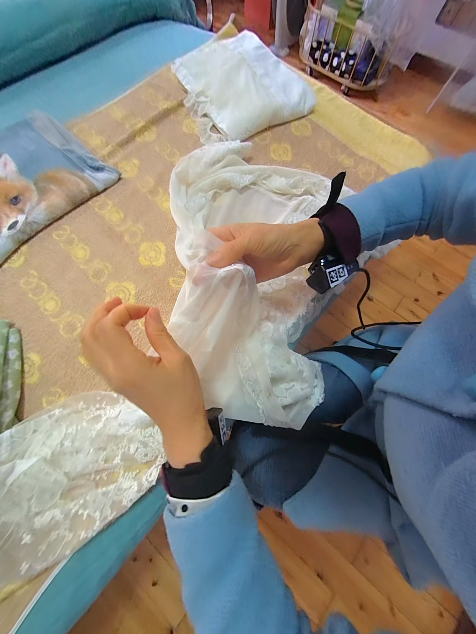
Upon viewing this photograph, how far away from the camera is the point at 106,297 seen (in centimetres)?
35.8

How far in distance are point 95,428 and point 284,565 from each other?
0.776 meters

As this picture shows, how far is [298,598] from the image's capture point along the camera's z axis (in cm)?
60.2

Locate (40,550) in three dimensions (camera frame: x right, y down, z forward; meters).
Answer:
(-0.258, 0.304, 0.269)

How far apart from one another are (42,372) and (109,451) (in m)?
0.166

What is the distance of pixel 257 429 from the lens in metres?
0.346

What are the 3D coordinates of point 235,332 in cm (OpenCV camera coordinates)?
(-0.4, 2.1, 28.7)

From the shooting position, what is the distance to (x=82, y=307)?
35.2 centimetres

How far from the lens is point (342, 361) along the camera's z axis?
0.408 meters

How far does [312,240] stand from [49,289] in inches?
16.87

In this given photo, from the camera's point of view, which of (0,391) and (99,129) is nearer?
(0,391)

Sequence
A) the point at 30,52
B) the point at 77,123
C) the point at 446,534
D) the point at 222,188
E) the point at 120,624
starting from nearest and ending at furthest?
the point at 446,534, the point at 222,188, the point at 77,123, the point at 30,52, the point at 120,624

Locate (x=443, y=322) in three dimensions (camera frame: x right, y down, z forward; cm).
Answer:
(18.4, 0.5, 18.4)

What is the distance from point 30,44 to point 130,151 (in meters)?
0.430

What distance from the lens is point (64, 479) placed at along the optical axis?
0.932ft

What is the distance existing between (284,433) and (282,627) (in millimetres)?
200

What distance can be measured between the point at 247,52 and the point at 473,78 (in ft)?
4.809

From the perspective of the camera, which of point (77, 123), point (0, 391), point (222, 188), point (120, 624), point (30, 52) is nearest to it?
point (0, 391)

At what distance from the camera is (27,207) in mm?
395

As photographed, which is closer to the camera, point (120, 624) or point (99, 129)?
point (99, 129)

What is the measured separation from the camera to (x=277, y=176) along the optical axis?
424mm

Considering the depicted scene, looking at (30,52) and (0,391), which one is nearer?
(0,391)

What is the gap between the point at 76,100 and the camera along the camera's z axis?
1.913 feet
